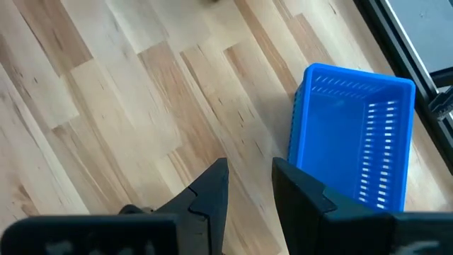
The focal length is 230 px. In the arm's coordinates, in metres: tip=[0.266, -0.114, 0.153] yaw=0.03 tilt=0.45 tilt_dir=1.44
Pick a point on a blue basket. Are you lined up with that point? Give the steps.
Blue basket: at (354, 138)
Spot straight below the gripper: (227, 155)
Gap right in the image ≈ 0.163 m
Gap up in the image ≈ 0.020 m
Image right, in the arm's axes = (cos(yaw), sin(yaw)) = (cos(0.03), sin(0.03)) = (1.000, 0.030)
Image up, in the arm's axes = (-sin(yaw), cos(yaw)) = (-0.030, 1.000)
Move = gap right * image right + gap up * image up = 0.163 * (1.000, 0.030) + 0.020 * (-0.030, 1.000) = (0.162, 0.025) m
Target = tip + move = (0.266, -0.114) + (0.162, 0.025) = (0.428, -0.089) m
Distance to move = sqrt(0.162^2 + 0.025^2) = 0.164 m
Lined up (within 0.02 m)? 0.164 >= 0.02, so no
